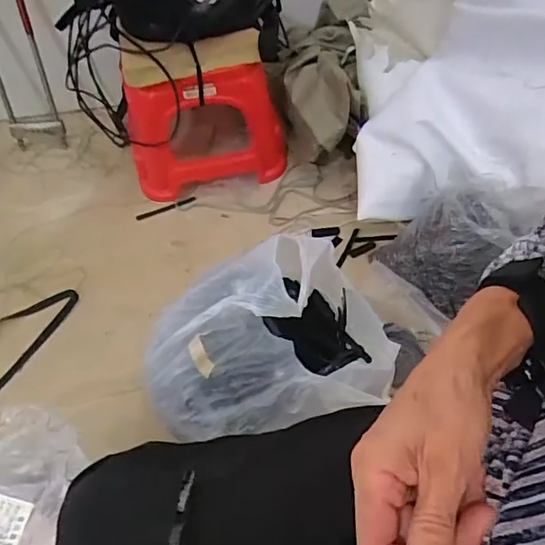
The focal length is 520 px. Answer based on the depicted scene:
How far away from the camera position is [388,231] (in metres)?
1.035

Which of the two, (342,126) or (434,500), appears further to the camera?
(342,126)

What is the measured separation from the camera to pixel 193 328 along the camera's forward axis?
67.0 centimetres

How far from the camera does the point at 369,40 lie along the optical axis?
3.691ft

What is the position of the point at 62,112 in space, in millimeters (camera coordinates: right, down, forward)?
(-481, -370, 1241)

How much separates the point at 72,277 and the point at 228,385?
1.595 feet

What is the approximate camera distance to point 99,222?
1.102 meters

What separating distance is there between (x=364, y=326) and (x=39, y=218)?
0.742 m

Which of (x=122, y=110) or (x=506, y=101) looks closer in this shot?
(x=506, y=101)

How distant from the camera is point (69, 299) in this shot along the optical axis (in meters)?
0.974

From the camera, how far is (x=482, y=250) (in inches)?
30.93

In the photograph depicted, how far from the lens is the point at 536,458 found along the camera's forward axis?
0.952 ft

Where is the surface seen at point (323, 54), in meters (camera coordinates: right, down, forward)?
(0.112, -0.472, 1.111)

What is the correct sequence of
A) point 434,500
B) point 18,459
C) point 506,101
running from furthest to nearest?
point 506,101, point 18,459, point 434,500

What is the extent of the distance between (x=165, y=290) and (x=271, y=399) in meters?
0.422

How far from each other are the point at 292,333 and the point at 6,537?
0.426 m

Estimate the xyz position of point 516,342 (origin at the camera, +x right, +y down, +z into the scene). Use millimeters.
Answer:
(141, 41, 293)

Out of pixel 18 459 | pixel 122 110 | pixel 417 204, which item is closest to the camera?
pixel 18 459

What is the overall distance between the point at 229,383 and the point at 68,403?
13.59 inches

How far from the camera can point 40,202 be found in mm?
1156

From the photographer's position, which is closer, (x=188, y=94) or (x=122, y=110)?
(x=188, y=94)

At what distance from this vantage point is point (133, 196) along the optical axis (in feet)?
3.759

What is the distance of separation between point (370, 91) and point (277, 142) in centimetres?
22.4
